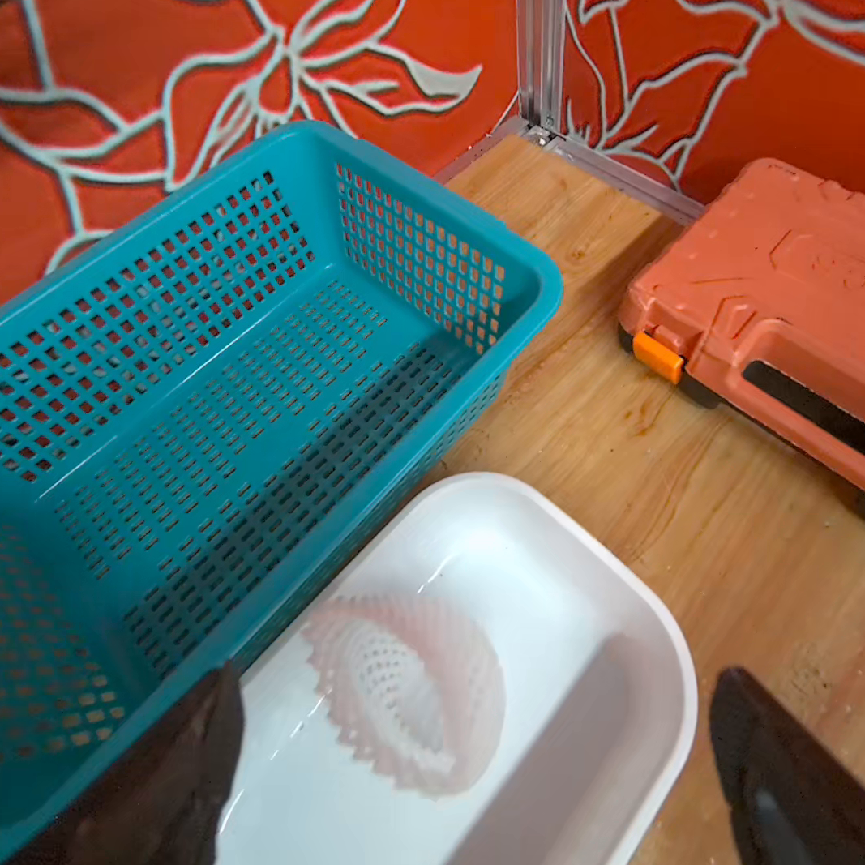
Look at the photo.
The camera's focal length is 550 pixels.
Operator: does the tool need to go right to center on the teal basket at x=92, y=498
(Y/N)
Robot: N
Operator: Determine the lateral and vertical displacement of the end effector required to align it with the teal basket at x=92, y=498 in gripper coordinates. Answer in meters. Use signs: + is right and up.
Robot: [-0.264, -0.145]
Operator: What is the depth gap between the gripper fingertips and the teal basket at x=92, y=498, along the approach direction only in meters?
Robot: 0.239
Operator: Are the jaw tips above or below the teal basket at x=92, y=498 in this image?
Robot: below
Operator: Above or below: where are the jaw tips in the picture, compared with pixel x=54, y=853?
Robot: above
